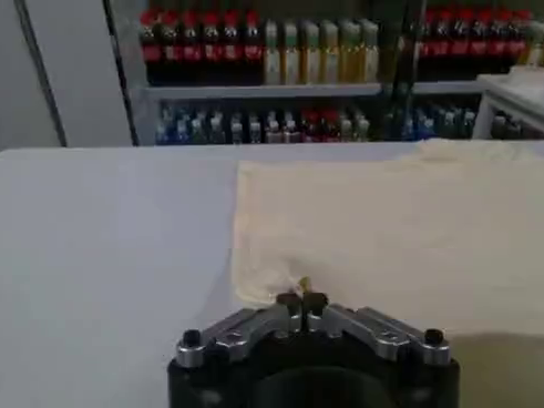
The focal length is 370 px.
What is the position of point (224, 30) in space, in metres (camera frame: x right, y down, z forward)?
(-0.165, -0.602, 1.277)

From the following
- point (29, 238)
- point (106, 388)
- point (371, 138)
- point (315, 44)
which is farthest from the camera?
point (371, 138)

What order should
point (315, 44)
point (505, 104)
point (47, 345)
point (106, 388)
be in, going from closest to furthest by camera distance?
point (106, 388)
point (47, 345)
point (505, 104)
point (315, 44)

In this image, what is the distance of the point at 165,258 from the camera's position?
0.400 meters

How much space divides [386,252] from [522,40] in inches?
54.28

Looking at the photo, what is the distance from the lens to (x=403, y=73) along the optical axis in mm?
1259

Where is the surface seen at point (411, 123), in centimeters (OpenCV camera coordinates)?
(56.1, -32.2, 145.8)

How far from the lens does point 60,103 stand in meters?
1.924

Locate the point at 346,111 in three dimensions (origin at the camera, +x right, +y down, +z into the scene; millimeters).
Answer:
(319, -397, 1568)

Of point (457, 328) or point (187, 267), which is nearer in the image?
point (457, 328)

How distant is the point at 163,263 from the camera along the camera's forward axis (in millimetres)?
395

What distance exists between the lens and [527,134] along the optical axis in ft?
4.703

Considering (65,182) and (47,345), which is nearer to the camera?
(47,345)

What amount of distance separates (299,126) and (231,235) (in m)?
1.086

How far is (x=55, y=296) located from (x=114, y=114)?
1.817m

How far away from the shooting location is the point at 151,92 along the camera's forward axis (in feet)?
4.403

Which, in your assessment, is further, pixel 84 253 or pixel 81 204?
pixel 81 204

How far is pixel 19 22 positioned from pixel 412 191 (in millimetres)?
2026

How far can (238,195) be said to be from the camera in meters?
0.518

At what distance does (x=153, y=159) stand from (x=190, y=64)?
83.7cm

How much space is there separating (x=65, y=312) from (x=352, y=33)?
50.50 inches

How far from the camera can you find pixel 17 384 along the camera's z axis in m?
0.275

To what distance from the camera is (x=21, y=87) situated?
74.16 inches
